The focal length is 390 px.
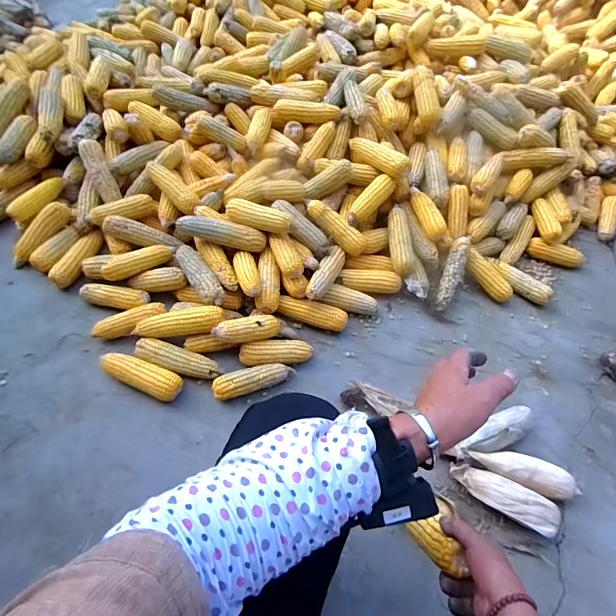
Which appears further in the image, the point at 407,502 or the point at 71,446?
the point at 71,446

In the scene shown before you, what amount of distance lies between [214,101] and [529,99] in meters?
0.93

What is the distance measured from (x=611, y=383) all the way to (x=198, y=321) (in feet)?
3.13

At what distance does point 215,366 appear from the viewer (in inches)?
31.70

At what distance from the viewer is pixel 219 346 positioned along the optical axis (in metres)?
0.84

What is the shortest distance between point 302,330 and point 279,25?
1148 millimetres

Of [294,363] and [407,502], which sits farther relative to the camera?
[294,363]

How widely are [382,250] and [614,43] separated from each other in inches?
52.96

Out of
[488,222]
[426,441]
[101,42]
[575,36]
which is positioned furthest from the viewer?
[575,36]

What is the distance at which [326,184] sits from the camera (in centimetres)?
96.3

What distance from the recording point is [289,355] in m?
0.82

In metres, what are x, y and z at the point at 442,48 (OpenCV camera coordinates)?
(0.444, -0.855, 1.279)

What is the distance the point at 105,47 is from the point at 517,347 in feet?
5.05

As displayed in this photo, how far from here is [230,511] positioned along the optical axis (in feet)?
0.91

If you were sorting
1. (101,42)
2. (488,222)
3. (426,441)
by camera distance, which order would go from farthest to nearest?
1. (101,42)
2. (488,222)
3. (426,441)

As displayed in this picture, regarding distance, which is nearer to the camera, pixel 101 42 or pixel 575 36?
pixel 101 42

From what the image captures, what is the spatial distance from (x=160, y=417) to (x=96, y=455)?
131 millimetres

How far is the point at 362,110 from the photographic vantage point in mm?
1059

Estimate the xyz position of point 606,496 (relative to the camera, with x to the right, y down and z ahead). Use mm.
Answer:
(601, 380, 766)

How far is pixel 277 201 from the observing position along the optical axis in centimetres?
92.7

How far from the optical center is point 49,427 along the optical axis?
75.0cm

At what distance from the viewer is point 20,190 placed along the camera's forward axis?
101.0 centimetres

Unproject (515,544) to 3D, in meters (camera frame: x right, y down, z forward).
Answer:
(0.382, 0.435, 0.702)
